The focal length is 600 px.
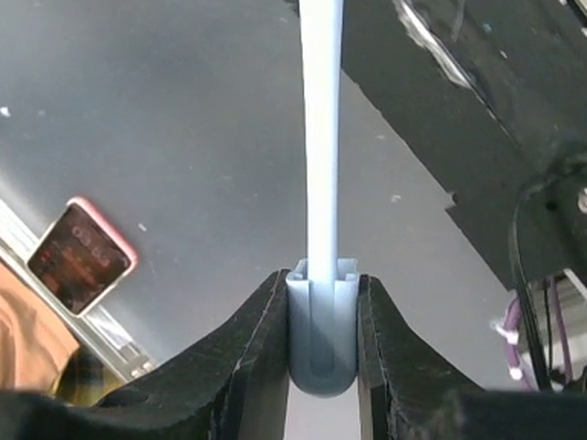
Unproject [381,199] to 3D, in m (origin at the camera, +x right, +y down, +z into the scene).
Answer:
(0.055, -0.013, 0.373)

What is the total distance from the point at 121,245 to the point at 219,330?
17.35 inches

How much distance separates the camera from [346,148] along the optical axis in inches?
14.41

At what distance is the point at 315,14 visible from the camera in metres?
0.11

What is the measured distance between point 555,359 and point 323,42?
1.058ft

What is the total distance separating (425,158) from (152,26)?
0.639 ft

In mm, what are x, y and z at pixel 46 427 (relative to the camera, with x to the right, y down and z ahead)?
(-14, 11, 35)

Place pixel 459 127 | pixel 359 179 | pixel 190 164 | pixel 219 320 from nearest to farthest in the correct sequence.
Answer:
pixel 459 127 < pixel 359 179 < pixel 190 164 < pixel 219 320

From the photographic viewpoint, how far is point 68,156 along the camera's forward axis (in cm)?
50.6

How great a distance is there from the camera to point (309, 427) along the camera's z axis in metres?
0.55

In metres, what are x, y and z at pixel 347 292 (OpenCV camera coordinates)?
(0.012, 0.015, 0.128)

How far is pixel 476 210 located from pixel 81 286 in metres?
0.40

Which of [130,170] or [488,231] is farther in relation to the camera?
[130,170]

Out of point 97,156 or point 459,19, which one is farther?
point 97,156

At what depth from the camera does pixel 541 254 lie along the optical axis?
0.34m

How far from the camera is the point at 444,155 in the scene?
0.34 metres

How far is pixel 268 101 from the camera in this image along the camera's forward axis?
377 millimetres

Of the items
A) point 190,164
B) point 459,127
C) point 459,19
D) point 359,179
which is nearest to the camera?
point 459,19

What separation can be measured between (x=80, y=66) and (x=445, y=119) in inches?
10.64

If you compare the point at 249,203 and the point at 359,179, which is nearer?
the point at 359,179

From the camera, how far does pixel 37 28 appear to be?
0.44 metres

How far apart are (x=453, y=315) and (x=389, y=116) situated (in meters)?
0.14

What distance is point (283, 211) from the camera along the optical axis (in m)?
0.42
